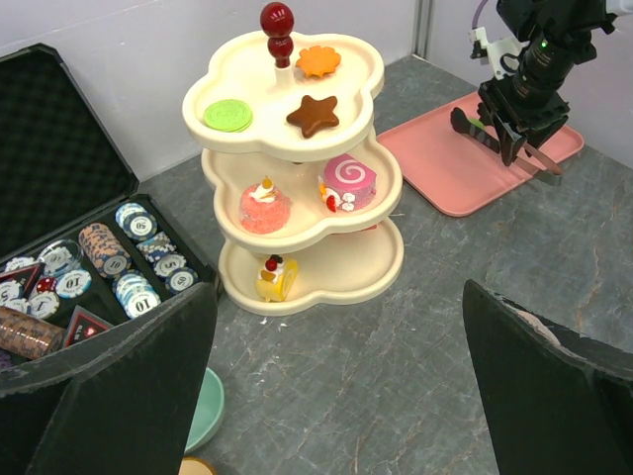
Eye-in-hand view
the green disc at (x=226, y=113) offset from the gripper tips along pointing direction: 10.3 inches
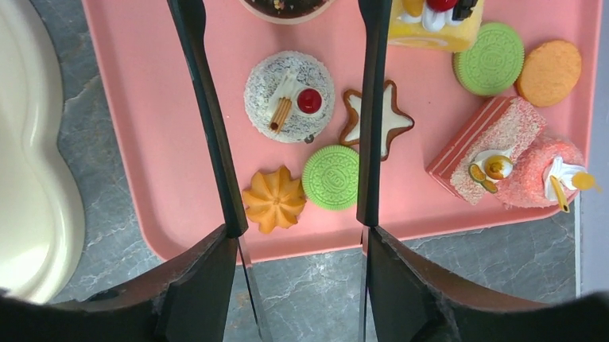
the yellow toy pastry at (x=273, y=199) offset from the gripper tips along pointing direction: 2.2 inches
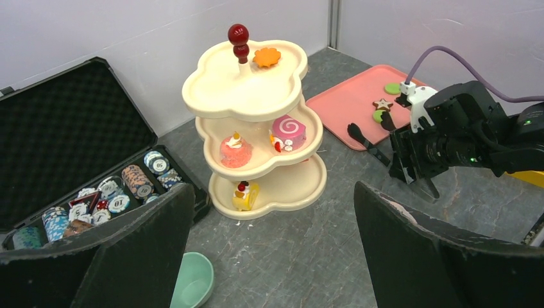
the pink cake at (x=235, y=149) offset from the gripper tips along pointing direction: 8.6 inches
